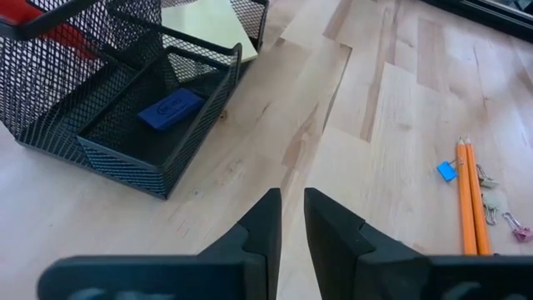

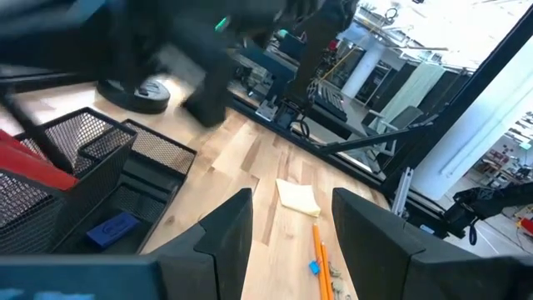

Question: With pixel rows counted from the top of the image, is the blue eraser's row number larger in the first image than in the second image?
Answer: No.

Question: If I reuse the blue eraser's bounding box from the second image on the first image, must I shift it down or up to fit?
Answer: Up.

